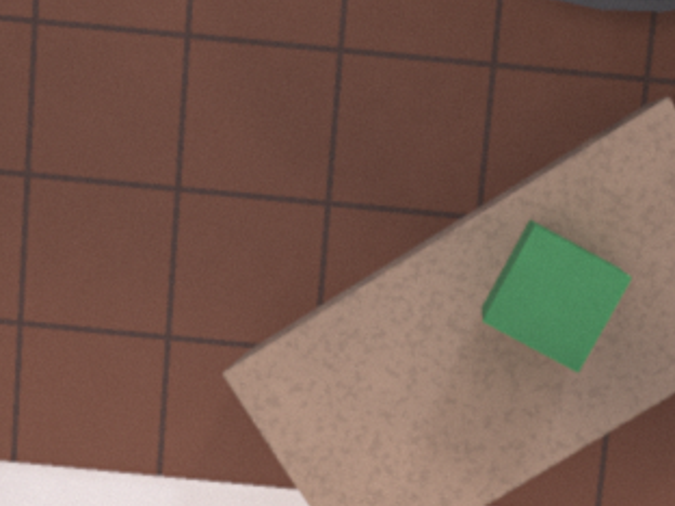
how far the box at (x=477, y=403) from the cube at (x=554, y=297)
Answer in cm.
4.9cm.
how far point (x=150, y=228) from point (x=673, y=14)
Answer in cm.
18.0cm.
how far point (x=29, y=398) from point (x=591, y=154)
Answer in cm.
20.1cm.
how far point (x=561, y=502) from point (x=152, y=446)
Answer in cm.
13.7cm.
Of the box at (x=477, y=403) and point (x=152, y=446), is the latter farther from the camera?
Yes.
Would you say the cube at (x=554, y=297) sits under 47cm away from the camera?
Yes.
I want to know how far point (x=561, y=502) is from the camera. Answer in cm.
35.9cm.
